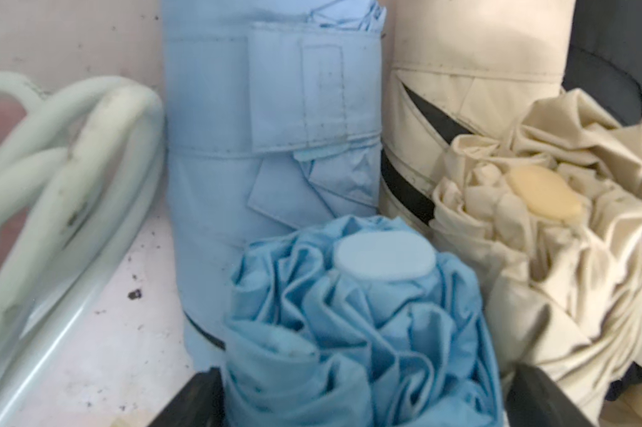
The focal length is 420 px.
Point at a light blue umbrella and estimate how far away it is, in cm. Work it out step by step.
Location: (361, 310)
Endpoints: (222, 378), (498, 378)
Size in pixels = 498 - 222 = 276 px
Real size ≈ 5.0 cm
Depth = focal length · real size / size in pixels = 420 · 5.0 / 276 = 7.6 cm
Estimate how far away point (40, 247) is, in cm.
7.4
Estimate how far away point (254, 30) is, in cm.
9.8
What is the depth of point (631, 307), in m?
0.091
